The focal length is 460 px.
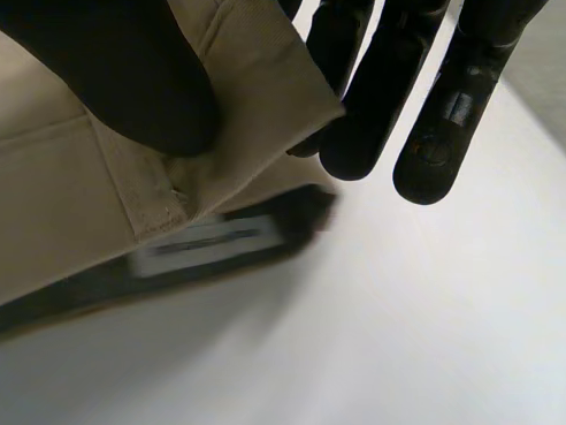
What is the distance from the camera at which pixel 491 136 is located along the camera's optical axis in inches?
19.35

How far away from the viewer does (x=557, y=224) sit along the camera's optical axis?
485mm

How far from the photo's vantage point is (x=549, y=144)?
560 mm

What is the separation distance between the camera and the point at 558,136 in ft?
1.930

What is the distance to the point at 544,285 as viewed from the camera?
0.423 meters

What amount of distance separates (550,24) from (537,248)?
290 millimetres

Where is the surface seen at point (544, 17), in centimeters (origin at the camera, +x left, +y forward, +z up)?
(-32.0, 53.7, 23.8)

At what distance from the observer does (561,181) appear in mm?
538

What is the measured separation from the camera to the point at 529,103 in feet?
1.938

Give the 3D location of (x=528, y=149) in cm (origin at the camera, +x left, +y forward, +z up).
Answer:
(-29.0, 52.7, 7.5)

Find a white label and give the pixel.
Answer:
(203,243)

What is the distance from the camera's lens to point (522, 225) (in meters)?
0.448
